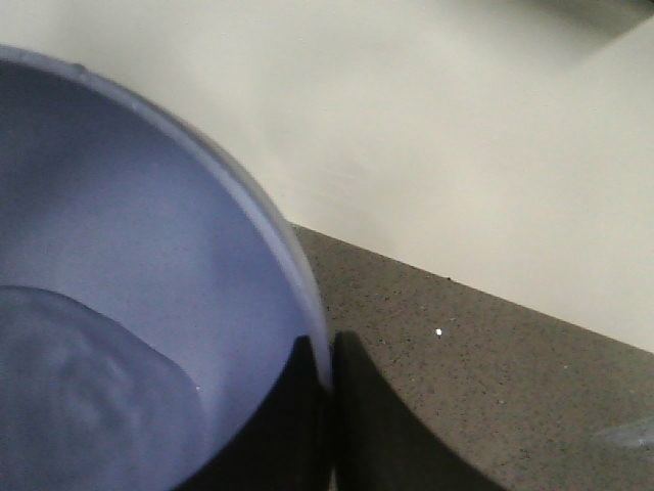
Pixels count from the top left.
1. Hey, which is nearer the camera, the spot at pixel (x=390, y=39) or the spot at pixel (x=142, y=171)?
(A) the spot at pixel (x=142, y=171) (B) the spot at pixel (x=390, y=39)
A
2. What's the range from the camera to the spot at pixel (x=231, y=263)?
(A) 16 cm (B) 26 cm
A
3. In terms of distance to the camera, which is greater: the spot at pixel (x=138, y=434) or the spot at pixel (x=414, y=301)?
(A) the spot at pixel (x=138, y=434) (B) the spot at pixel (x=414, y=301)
B
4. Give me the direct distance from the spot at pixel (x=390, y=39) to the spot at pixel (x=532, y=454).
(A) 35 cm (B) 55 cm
A
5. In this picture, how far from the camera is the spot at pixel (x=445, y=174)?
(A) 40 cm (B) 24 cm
A
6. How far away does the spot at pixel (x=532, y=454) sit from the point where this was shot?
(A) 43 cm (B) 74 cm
A
